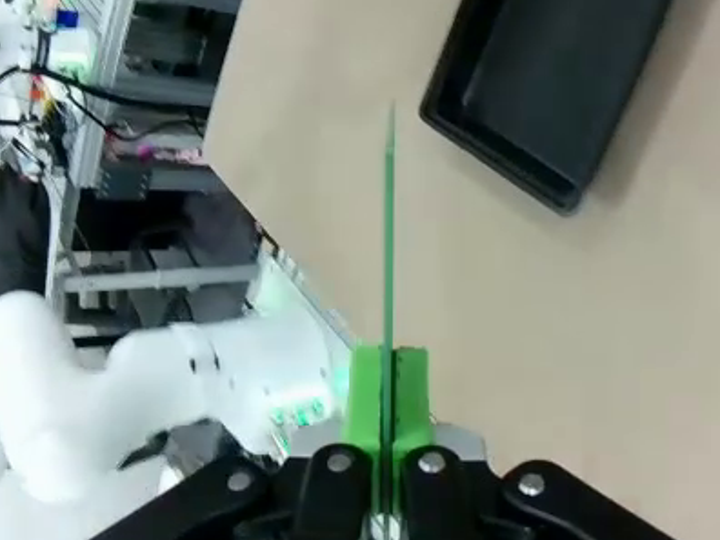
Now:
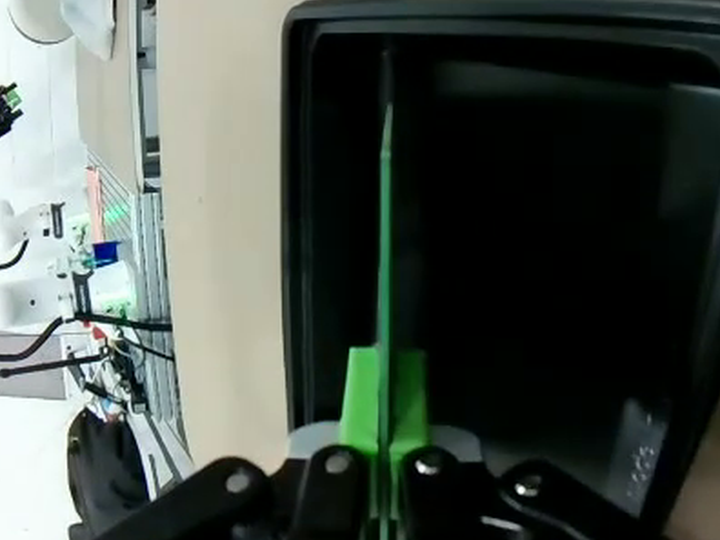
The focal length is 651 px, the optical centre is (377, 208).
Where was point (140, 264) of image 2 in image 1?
[105, 34]
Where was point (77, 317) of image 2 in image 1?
[32, 69]
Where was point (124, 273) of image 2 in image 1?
[85, 40]
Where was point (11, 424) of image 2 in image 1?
out of view
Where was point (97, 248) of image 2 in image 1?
[60, 14]
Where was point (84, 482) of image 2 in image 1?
out of view
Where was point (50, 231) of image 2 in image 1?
out of view
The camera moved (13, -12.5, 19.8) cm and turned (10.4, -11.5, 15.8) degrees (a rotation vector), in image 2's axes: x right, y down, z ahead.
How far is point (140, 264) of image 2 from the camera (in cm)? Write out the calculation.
Same point in image 1: (105, 34)
Lens distortion: too large to triangulate
Depth: about 145.1 cm
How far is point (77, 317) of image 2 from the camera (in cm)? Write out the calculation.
Same point in image 1: (32, 69)
Lens distortion: too large to triangulate
Depth: about 142.9 cm
